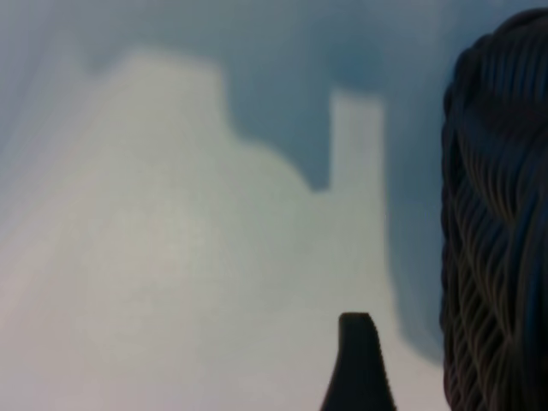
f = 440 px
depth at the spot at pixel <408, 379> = 19 centimetres
